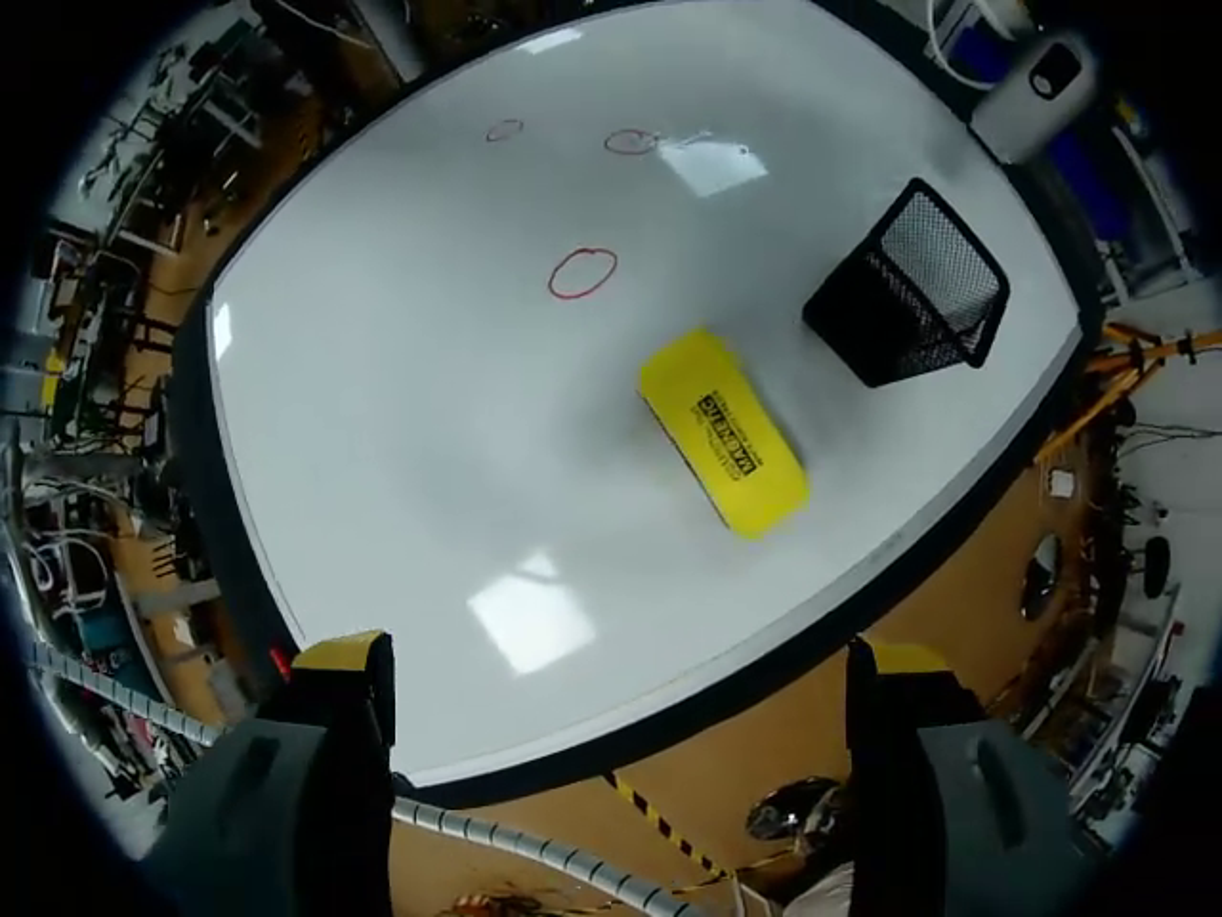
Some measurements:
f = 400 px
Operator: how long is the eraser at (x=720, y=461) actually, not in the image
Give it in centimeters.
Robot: close to 11.1 cm
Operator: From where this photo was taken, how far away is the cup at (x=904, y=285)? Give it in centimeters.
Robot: Close to 12.8 cm.
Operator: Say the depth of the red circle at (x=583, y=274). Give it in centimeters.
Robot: About 23.0 cm.
